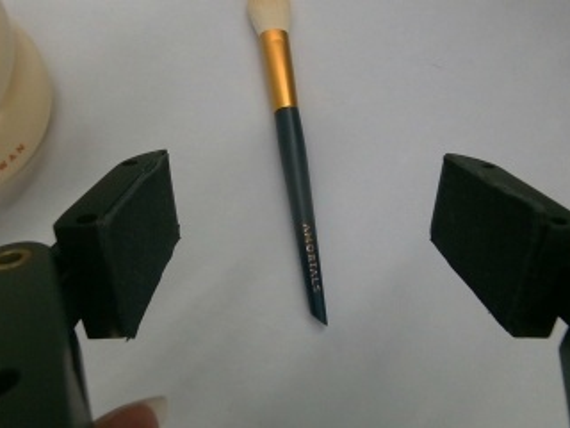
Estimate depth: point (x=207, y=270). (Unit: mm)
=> Approx. 176 millimetres.
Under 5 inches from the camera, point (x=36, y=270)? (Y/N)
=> Y.
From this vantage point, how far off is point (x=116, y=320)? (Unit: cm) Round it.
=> Approx. 8 centimetres.
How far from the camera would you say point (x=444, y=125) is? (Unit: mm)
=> Approx. 213 millimetres.
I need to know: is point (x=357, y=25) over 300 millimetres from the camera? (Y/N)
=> N.
